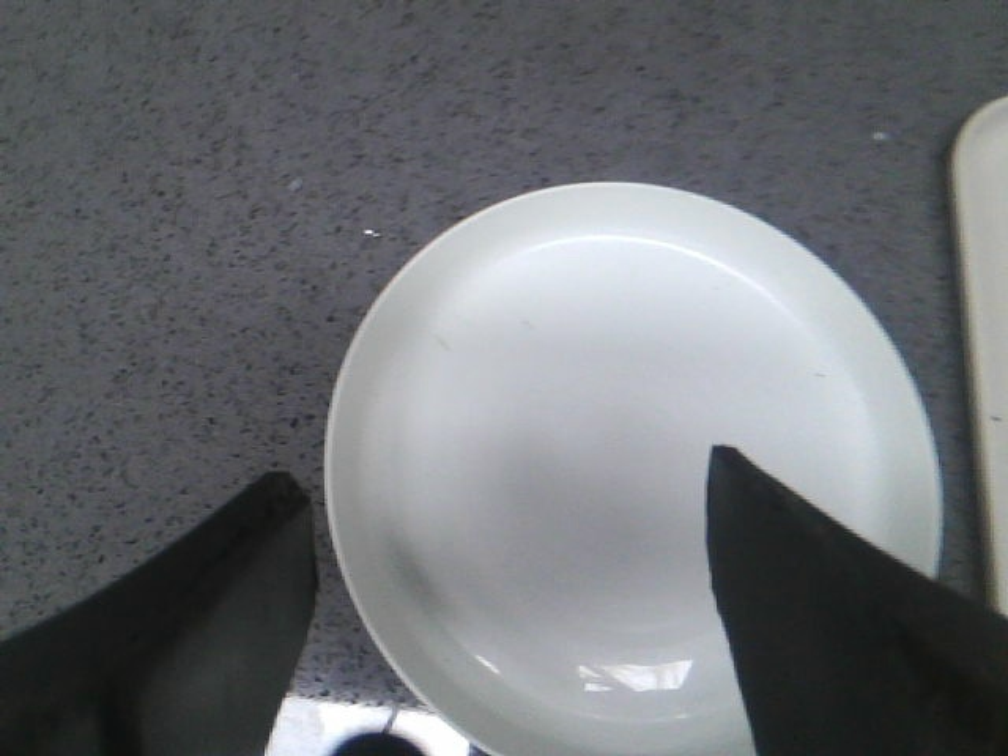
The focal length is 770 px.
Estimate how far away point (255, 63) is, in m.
0.304
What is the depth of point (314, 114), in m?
0.297
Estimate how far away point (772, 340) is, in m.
0.263
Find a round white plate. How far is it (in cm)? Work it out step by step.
Position in the image: (541, 386)
Endpoints: (407, 680), (822, 265)
Apparent size = √((822 − 407)² + (680 − 265)²) = 587 px
Real size ≈ 18.1 cm
Depth = focal length × real size ÷ apparent size = 770 × 18.1 ÷ 587 = 23.7 cm
